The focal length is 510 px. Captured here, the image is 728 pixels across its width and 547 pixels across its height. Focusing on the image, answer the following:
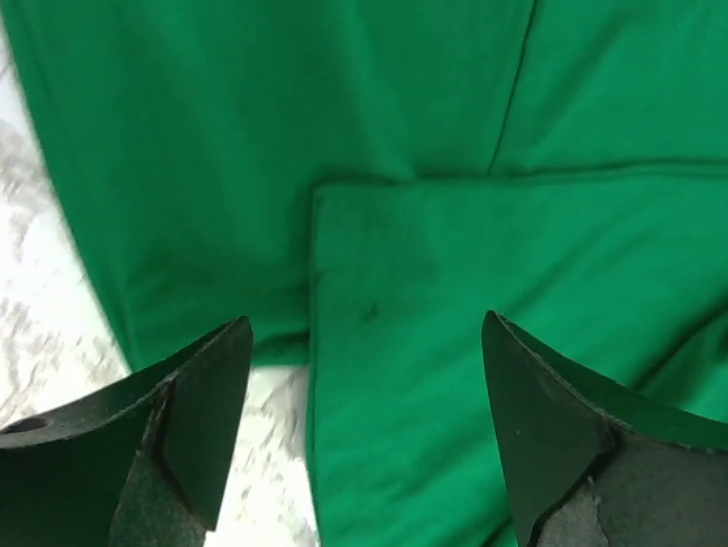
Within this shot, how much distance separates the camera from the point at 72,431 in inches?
2.83

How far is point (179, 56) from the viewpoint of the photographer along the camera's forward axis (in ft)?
0.448

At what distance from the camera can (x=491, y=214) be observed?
0.169 meters

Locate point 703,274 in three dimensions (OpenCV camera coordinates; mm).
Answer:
(136, 1, 202)

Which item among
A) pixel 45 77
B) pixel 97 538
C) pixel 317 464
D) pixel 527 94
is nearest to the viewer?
pixel 97 538

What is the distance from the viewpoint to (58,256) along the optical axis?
0.151 metres

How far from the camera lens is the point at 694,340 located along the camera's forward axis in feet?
0.675

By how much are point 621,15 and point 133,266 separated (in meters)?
0.170

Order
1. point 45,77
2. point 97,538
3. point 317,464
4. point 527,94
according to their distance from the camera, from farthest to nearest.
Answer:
point 317,464 → point 527,94 → point 45,77 → point 97,538

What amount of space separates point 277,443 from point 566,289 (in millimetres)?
122

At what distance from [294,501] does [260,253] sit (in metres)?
0.107

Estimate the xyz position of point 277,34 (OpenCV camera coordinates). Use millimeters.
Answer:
(-24, -65, 139)

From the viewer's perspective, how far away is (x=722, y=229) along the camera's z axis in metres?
0.195

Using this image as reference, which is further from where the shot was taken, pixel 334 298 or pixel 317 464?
pixel 317 464

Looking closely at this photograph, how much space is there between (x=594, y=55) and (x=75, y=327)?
0.608ft

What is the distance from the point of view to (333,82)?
0.145m

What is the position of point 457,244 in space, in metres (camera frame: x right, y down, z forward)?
(0.031, -0.010, 0.170)

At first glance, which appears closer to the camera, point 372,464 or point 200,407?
point 200,407

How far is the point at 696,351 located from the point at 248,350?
178 mm

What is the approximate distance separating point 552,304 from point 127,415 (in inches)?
6.04

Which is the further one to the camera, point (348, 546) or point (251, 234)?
point (348, 546)

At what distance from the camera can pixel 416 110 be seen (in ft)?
0.507

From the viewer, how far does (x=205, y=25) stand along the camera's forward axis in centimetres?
13.5
